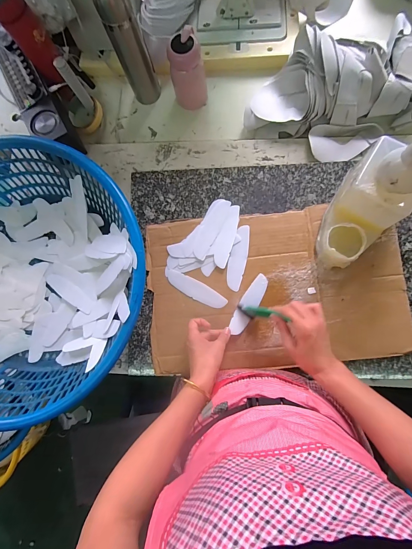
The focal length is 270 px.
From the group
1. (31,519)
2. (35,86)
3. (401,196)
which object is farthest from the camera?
(31,519)

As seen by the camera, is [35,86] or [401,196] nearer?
[401,196]

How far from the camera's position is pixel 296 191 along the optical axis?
581mm

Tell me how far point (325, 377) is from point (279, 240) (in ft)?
0.898

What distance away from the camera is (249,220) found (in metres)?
0.573

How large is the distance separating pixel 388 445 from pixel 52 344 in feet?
2.089

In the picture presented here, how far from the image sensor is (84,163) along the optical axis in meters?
0.504

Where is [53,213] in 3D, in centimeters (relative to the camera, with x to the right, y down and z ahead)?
(-34.9, -13.8, 61.5)

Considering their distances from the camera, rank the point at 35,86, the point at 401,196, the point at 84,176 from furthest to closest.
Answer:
the point at 35,86 → the point at 84,176 → the point at 401,196

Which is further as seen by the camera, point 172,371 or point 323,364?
point 172,371

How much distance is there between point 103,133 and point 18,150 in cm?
20.8

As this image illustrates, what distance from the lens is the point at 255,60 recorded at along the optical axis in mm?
632

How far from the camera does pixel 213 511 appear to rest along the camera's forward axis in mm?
204

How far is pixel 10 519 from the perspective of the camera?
137.1cm

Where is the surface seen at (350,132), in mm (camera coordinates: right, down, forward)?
(324, -317, 603)

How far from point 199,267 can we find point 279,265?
0.166 metres

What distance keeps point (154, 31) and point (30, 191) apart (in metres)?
0.448

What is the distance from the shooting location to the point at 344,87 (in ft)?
1.770

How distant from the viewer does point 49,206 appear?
61.4 centimetres

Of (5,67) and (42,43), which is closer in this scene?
(42,43)

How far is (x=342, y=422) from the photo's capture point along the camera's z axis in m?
0.408

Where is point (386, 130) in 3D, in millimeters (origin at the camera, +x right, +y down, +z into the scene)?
(407, -326, 610)

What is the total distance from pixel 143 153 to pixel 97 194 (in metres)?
0.164
